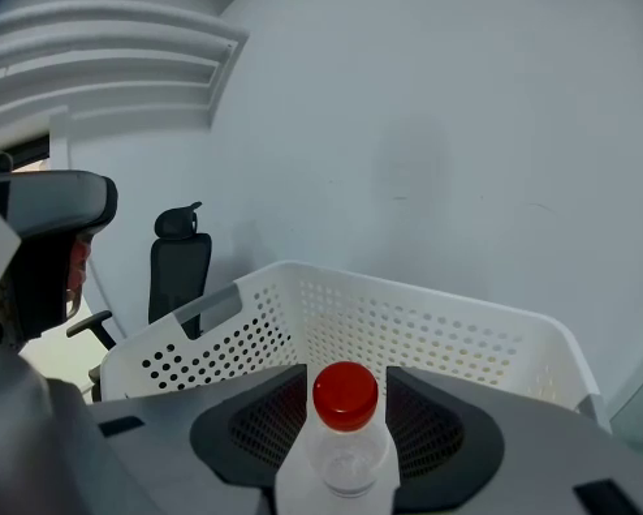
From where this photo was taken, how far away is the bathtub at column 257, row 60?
Not in this picture
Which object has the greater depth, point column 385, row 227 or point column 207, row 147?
Point column 207, row 147
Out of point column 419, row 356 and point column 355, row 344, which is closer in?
Point column 419, row 356
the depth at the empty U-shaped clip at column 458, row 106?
Not found
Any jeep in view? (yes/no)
No
